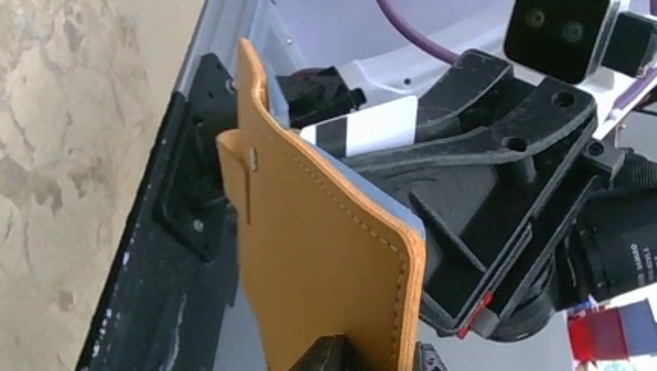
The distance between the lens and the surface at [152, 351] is 45.8 centimeters.
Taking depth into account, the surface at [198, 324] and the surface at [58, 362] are 13.1 centimeters apart.
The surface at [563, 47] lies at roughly 26.7 centimeters from the camera.
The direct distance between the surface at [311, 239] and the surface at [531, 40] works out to 17.4 centimeters.
